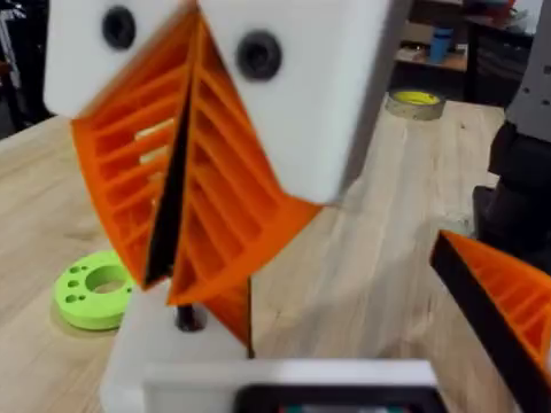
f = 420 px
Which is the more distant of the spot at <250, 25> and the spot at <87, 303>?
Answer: spot at <87, 303>
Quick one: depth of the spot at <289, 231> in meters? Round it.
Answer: 0.12
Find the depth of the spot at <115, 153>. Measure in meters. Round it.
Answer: 0.14
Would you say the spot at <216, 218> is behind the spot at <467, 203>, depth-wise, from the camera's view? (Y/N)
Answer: N
